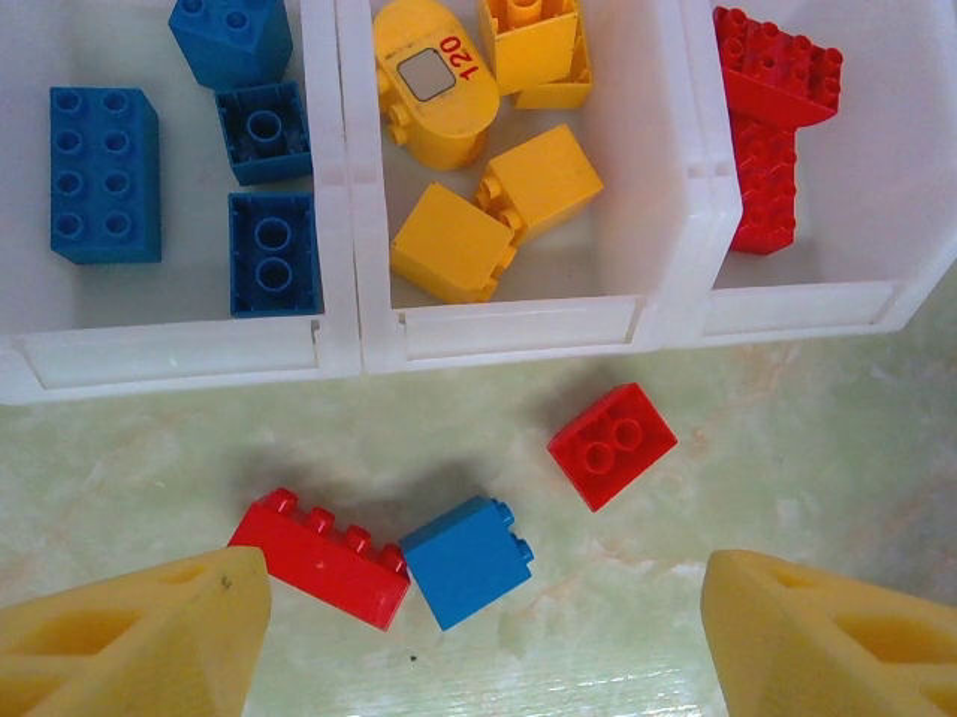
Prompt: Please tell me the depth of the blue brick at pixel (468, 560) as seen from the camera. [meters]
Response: 0.216 meters

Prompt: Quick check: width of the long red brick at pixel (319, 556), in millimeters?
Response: 24 millimeters

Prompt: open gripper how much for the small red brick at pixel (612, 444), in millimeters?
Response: 48 millimeters

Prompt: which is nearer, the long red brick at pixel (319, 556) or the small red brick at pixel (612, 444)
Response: the long red brick

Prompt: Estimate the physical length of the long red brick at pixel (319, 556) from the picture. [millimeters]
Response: 63 millimeters

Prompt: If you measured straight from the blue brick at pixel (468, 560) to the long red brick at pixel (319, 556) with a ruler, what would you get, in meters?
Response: 0.054 meters

